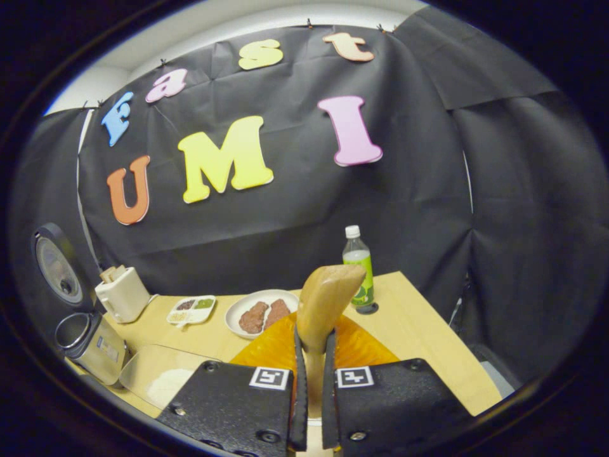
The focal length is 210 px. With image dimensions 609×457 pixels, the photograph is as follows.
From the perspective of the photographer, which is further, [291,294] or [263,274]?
[263,274]

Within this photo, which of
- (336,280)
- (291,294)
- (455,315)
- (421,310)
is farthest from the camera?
(455,315)

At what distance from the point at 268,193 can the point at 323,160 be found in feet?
0.719

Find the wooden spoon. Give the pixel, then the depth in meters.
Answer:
(325, 295), 0.094 meters

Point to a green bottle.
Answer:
(366, 284)

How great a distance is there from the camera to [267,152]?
2.109ft

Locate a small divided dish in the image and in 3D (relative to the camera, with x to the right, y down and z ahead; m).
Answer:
(192,309), at (-0.347, 0.279, 0.516)

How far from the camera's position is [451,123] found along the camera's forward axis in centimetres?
54.4

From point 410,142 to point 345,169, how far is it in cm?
27.8

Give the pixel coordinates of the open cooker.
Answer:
(87,339)

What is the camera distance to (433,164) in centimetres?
60.6

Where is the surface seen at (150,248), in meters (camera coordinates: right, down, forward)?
(-0.649, 0.091, 0.673)

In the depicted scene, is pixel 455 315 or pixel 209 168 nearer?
pixel 209 168

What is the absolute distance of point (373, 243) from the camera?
2.256 feet

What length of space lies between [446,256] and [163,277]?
1.172 meters

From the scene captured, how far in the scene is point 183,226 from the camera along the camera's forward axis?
2.209 ft

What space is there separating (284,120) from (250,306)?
2.235 feet

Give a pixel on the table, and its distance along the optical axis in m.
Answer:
[417, 330], 0.311 m

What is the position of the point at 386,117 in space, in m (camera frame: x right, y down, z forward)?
(0.289, -0.452, 0.589)

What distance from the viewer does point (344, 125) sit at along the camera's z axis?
0.596 meters

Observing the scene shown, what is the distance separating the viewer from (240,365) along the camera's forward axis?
64 mm

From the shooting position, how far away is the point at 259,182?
0.660 meters

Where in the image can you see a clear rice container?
[163, 381]
